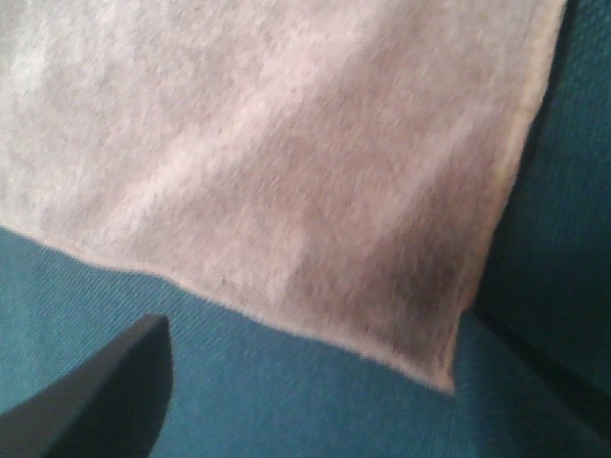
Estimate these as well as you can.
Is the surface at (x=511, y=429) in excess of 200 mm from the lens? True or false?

False.

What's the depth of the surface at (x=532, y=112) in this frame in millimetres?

It's about 111 mm away.

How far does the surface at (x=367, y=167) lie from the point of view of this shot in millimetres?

Roughly 130 mm.

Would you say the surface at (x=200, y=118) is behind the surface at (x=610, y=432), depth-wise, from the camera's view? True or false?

True.

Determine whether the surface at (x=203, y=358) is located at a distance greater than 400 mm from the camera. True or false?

False.

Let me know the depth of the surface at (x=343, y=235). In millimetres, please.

About 138 mm from the camera.

